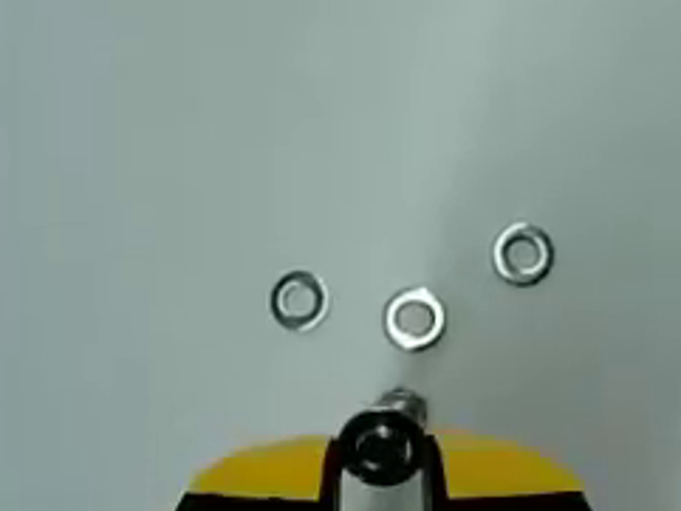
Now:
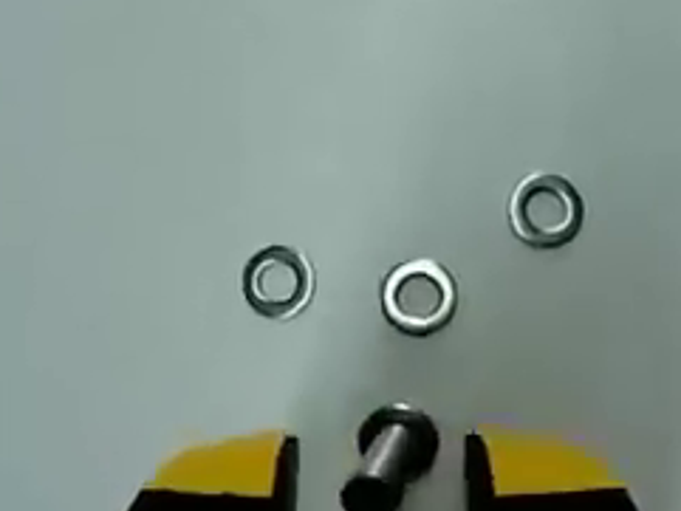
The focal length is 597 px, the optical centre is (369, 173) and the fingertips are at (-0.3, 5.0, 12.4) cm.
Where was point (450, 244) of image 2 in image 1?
[443, 276]
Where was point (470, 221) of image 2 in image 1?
[461, 258]
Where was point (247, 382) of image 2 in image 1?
[273, 388]
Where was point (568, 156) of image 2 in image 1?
[554, 207]
